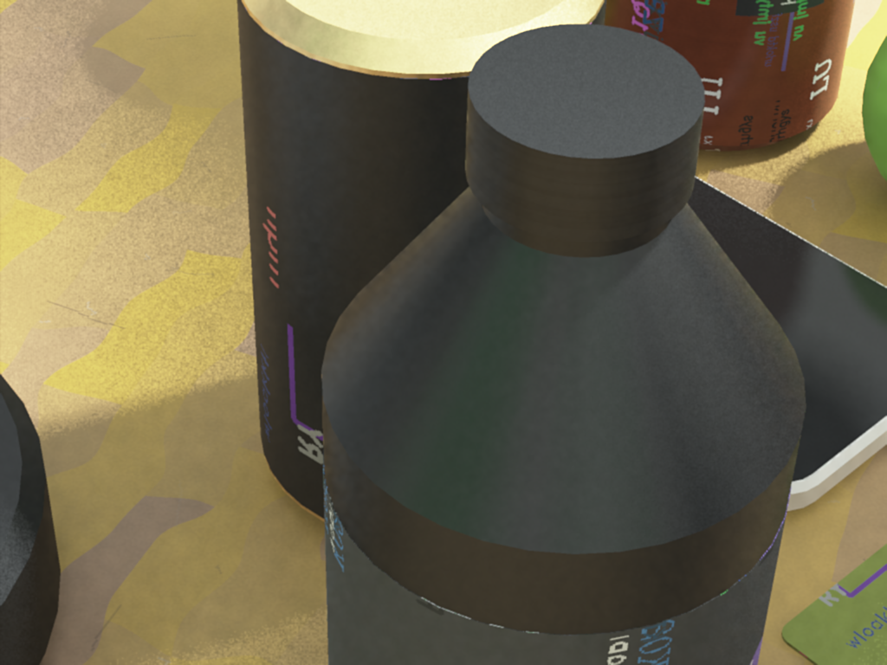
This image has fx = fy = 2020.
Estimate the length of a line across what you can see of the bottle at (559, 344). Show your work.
Real span: about 6.6 cm
Endpoints: (326, 344), (790, 344)
Span in the image = 790 - 326 = 464 px
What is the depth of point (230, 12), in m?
0.566
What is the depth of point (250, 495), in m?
0.425
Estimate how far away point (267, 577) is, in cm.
40.8
